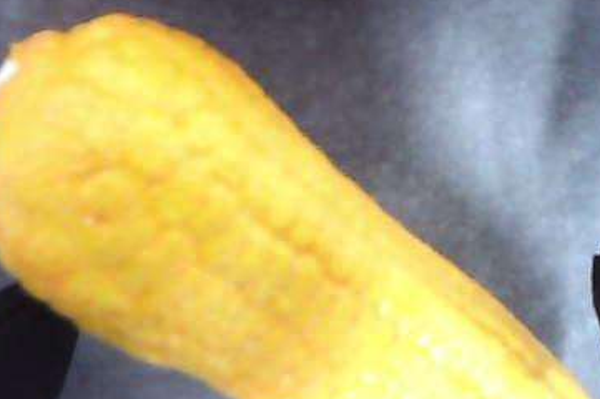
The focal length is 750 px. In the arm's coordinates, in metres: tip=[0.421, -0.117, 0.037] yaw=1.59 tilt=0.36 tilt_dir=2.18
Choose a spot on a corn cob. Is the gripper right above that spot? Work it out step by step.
Corn cob: at (265, 273)
Going straight down, the gripper lands at: (341, 275)
Error right in the image ≈ -0.017 m
Error up in the image ≈ 0.007 m
Image right, in the arm's axes = (cos(yaw), sin(yaw)) = (cos(1.59), sin(1.59)) = (-0.019, 1.000)
Image up, in the arm's axes = (-sin(yaw), cos(yaw)) = (-1.000, -0.019)
Move = error right × image right + error up × image up = -0.017 × (-0.019, 1.000) + 0.007 × (-1.000, -0.019) = (-0.007, -0.017) m
Target = tip + move = (0.421, -0.117) + (-0.007, -0.017) = (0.414, -0.134) m
Length of the move = √((-0.007)² + (-0.017)²) = 0.018 m
Lined up (within 0.02 m)? 0.018 < 0.02, so yes
